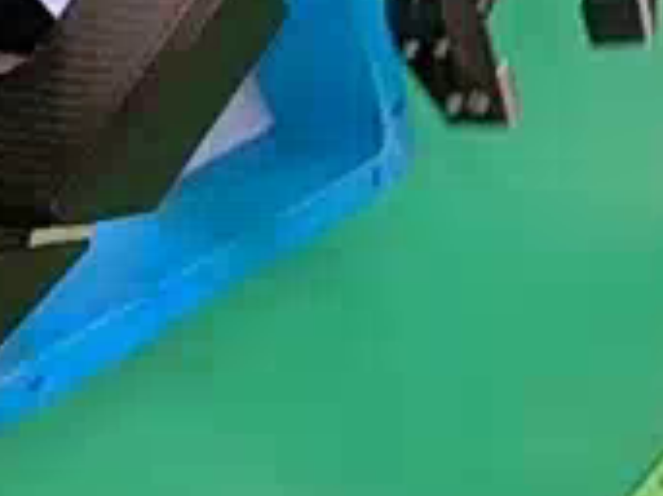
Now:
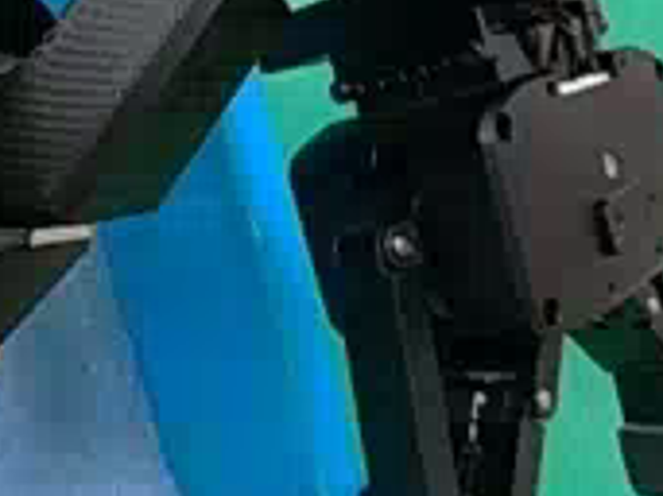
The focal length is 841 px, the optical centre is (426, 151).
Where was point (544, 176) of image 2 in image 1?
out of view
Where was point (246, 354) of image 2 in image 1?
out of view
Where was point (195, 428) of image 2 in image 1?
[275, 41]
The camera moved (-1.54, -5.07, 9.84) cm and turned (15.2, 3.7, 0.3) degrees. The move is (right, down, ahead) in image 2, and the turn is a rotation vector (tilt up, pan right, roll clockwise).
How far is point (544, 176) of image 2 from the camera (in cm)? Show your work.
Match in image 1: out of view, so can't triangulate
Depth by eye ≈ 16.0 cm
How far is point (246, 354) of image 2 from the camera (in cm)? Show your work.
Match in image 1: out of view, so can't triangulate
Depth by eye ≈ 30.2 cm
